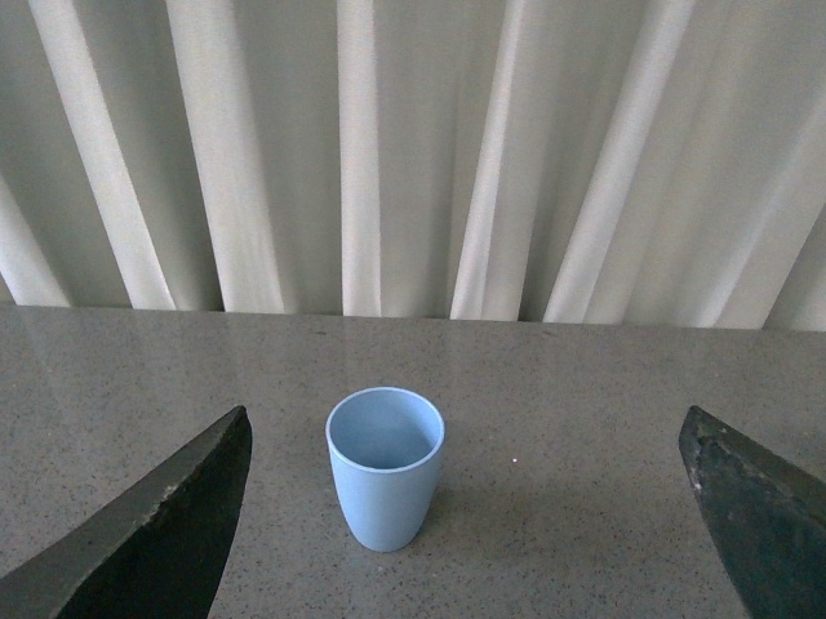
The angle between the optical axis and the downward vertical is 59°.
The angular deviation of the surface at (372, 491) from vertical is 7°.
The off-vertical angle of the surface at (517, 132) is 6°.
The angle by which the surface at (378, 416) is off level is 84°.
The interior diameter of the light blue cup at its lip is 3.0 in.
